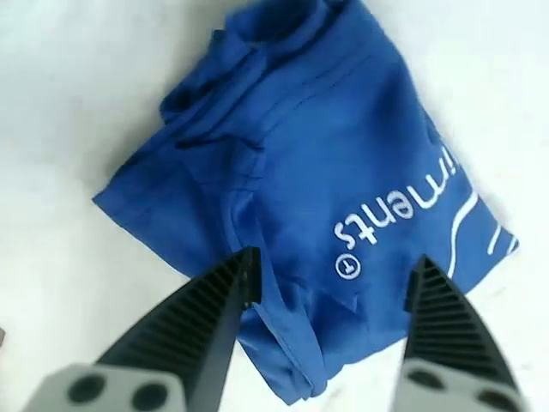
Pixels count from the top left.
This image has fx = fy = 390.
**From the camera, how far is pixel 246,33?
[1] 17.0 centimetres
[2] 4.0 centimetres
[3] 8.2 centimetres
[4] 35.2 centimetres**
[1] 17.0 centimetres

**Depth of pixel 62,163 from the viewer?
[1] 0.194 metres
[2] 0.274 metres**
[1] 0.194 metres

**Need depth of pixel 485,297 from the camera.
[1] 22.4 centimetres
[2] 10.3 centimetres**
[1] 22.4 centimetres

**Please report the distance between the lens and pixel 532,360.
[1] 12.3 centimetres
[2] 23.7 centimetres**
[2] 23.7 centimetres

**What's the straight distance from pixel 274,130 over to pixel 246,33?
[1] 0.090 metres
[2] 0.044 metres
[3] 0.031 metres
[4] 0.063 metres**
[2] 0.044 metres

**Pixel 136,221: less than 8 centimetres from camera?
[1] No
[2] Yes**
[1] No

